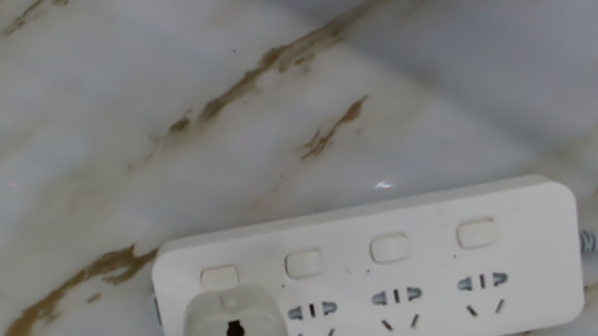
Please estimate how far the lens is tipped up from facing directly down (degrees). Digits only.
10
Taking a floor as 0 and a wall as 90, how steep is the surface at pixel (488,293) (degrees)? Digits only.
2
